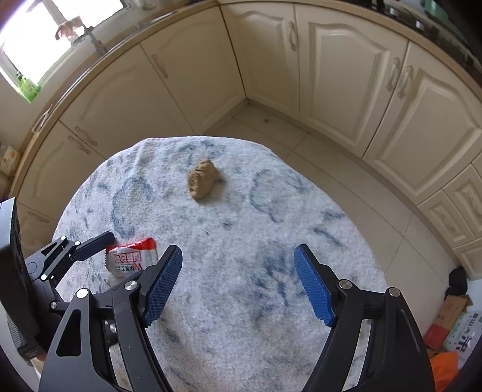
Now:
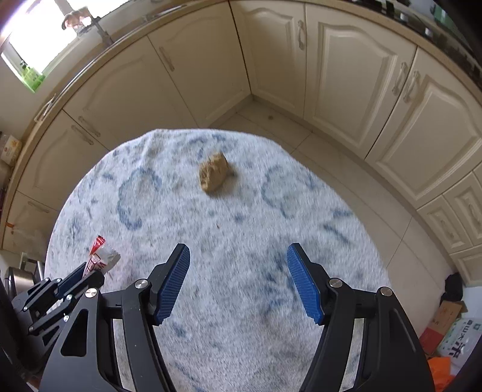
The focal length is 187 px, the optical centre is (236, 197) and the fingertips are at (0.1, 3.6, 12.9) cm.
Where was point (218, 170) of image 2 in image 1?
[206, 177]
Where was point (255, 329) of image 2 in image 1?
[246, 335]
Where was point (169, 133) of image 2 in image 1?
[159, 141]
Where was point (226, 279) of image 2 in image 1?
[216, 285]
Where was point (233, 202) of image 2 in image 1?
[221, 208]
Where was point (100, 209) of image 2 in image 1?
[96, 218]
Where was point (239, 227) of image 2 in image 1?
[228, 233]
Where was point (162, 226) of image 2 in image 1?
[154, 234]
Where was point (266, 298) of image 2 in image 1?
[257, 303]
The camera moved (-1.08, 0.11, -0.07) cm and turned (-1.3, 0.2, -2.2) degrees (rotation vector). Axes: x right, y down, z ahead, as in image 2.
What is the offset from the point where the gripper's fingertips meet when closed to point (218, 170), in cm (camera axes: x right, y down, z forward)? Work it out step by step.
Match in image 1: (206, 177)
Lens distortion: small
Without the rotation = (206, 177) rotated by (1.3, -0.2, 2.2) degrees = (206, 172)
Shift in x = 206 - 218 = -12 px
Pixels from centre = 206 - 236 = -30 px
Depth = (focal length × move right - pixels from centre × move ahead) / shift = (187 × (-1.08) - (-30) × (-0.07)) / (-12) = (-201.96 - 2.1) / (-12) = -204.06 / (-12) = 17.0 cm
Right of the camera = (x - centre x) × depth / focal length = (218 - 236) × 17.0 / 187 = -1.6 cm
Down from the camera = (y - centre y) × depth / focal length = (170 - 197) × 17.0 / 187 = -2.5 cm
From the fingertips = (right, down, depth) - fingertips = (-1.6, -2.5, 17.0) - (0.1, 3.6, 12.9) = (-1.7, -6.1, 4.1) cm
Between the fingers? no
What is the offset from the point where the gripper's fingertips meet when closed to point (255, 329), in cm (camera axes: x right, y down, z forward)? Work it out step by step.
Match in image 1: (246, 335)
Lens distortion: too large to triangulate
Depth by eye ≈ 12.0 cm
Right of the camera ≈ 1.5 cm
Down from the camera ≈ 10.4 cm
From the fingertips = (right, down, depth) - fingertips = (1.5, 10.4, 12.0) - (0.1, 3.6, 12.9) = (1.4, 6.8, -0.9) cm
Between the fingers? no
